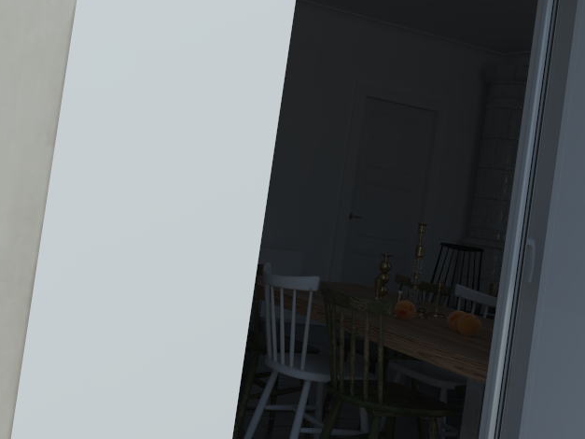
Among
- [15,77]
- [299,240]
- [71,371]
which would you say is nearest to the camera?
[15,77]

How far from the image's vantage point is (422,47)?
8.66 metres

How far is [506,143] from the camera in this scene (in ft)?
28.2

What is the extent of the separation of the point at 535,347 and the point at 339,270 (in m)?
8.29

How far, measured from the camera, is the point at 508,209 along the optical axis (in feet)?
28.2

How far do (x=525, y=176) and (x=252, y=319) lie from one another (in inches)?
95.0

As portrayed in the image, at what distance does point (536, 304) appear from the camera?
15.6 meters

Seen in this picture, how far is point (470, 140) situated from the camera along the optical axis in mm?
9056

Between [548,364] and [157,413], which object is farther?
[548,364]

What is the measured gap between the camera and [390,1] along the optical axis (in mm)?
7476

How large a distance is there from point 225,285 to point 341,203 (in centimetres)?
716

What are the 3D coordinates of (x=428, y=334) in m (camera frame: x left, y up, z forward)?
(-0.49, -0.42, 3.07)

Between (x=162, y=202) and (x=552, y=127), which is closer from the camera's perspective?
(x=162, y=202)

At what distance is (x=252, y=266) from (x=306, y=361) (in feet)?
8.45

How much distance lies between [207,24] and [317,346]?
5986 millimetres

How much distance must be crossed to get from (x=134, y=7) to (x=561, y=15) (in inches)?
640

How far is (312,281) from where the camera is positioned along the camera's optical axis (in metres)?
3.38

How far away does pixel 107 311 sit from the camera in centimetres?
109

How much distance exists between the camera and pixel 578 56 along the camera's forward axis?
633 inches

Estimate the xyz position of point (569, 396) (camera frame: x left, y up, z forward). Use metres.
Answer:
(-4.97, -3.17, 15.48)

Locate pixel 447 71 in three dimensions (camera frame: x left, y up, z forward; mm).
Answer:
(-1641, 1578, 8837)

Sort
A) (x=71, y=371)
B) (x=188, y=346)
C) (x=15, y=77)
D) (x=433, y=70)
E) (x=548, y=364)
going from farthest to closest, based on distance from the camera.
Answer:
(x=548, y=364) > (x=433, y=70) > (x=188, y=346) > (x=71, y=371) > (x=15, y=77)

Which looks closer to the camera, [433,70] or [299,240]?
[299,240]
